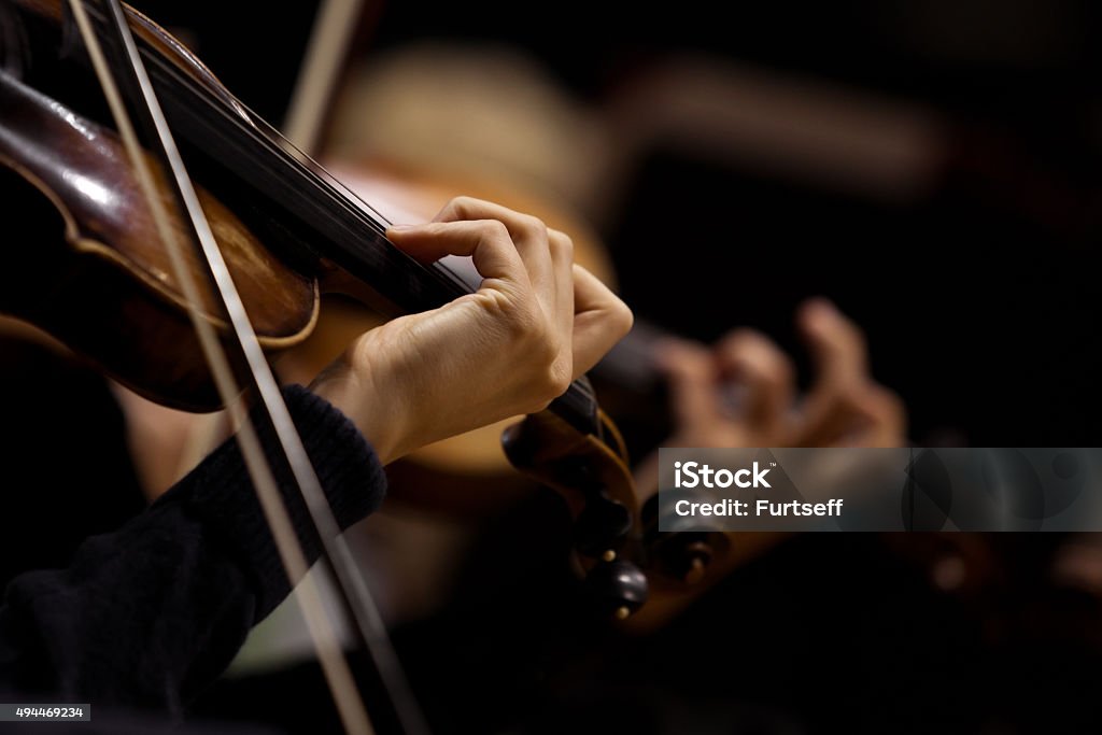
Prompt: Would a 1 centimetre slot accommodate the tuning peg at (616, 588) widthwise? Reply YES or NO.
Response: NO

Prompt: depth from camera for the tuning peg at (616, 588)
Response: About 55.5 centimetres

